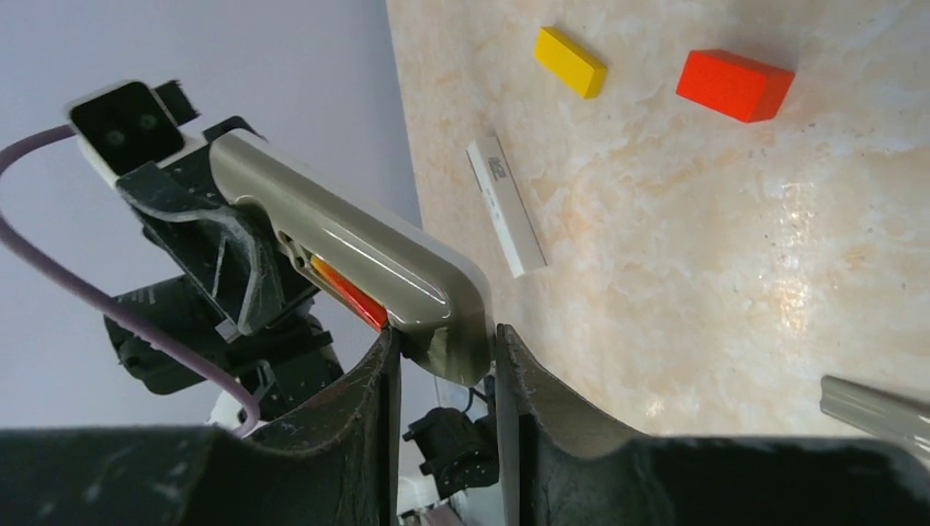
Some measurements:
What side-to-side motion aligns the claw with the little red block at pixel <734, 84>? Use inches. Answer in JSON. Use signs: + is right.
=> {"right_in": 5.9}
Question for the scene: gripper goes 5.8 inches ahead in its facing direction — is the yellow block at pixel <559, 54> still beyond it? Answer in JSON.
=> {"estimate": true}
How far across, left or right, is the yellow block at pixel <559, 54> from the jaws? Use inches. Answer in JSON. Positive means right.
=> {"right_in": 3.2}
